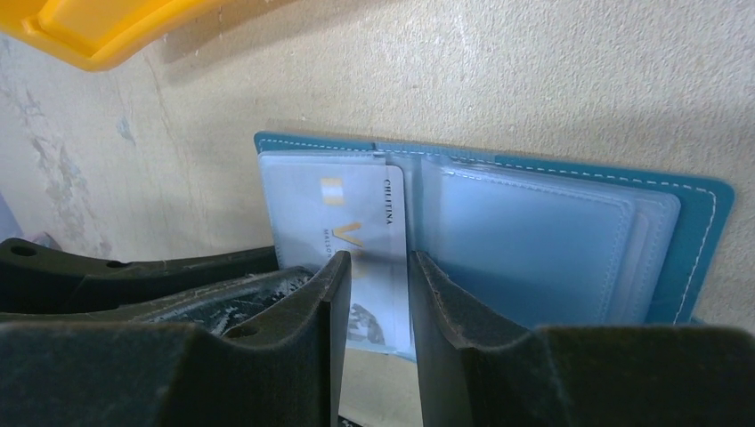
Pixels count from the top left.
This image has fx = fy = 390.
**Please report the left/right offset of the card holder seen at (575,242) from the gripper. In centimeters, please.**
5.9 cm right

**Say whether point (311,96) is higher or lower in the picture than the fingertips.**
higher

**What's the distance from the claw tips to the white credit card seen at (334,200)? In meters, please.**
0.029 m

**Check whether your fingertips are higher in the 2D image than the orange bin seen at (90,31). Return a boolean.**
false

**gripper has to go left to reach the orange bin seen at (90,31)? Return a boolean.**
true

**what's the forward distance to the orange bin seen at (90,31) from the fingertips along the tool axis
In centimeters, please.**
6.3 cm

